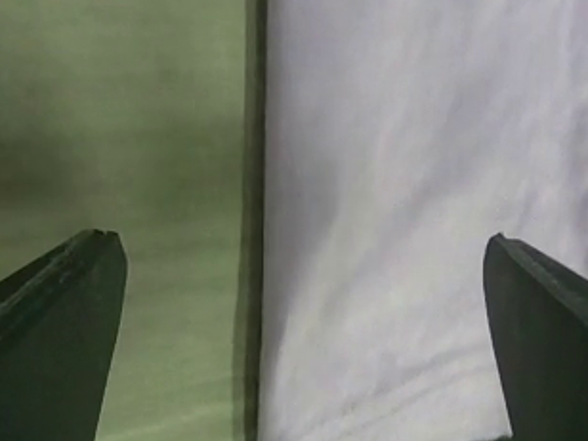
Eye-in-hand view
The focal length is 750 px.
The distance from the camera to pixel <279, 306> is 19.3 centimetres.
The z-distance from the camera to pixel <573, 113> is 22.6 centimetres.
In this image, the depth of pixel <545, 130> is roughly 22.2 centimetres.
Pixel <520, 98> lies at roughly 21.4 centimetres from the camera.
From the camera's viewpoint, the farther of pixel <527, 35> and pixel <121, 4> is pixel <527, 35>.
The distance between the lens and pixel <35, 226> is 15.8 centimetres.
Taking depth into account, pixel <545, 130> and pixel <279, 306> are 9.7 centimetres apart.
